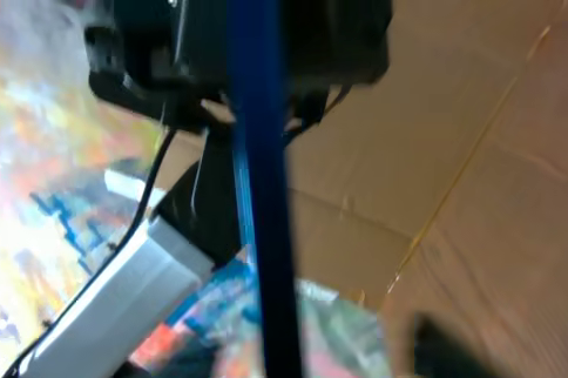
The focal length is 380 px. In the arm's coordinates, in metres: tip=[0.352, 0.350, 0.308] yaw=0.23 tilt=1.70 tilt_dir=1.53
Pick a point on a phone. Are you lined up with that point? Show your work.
Phone: at (261, 211)
Where the gripper would land if lowered vertically: right of the picture
Gap right in the picture ~ 0.033 m (measured in the arm's xy plane; from this camera angle, the point appears left of the landing spot)
Gap up in the picture ~ -0.030 m
Picture right, in the arm's axes = (cos(yaw), sin(yaw)) = (cos(0.23), sin(0.23)) = (0.974, 0.228)
Picture up, in the arm's axes = (-sin(yaw), cos(yaw)) = (-0.228, 0.974)
Move = gap right * picture right + gap up * picture up = 0.033 * (0.974, 0.228) + (-0.030) * (-0.228, 0.974) = (0.039, -0.022) m
Goal = tip + move = (0.352, 0.350) + (0.039, -0.022) = (0.391, 0.328) m
Distance to move = sqrt(0.039**2 + (-0.022)**2) = 0.045 m
Lined up (within 0.02 m)? 0.045 >= 0.02, so no
